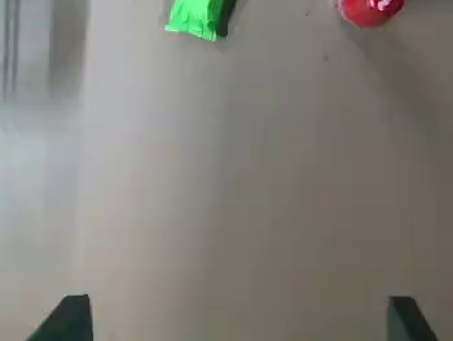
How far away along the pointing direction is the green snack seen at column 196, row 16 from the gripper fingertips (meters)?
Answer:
The forward distance from the fingertips along the approach axis to the green snack seen at column 196, row 16 is 0.394 m.
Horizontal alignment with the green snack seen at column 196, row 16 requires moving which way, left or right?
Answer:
Measured against the claw, the green snack seen at column 196, row 16 lies left.
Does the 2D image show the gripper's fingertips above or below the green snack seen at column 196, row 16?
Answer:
In the 2D image, the gripper's fingertips are below the green snack seen at column 196, row 16.
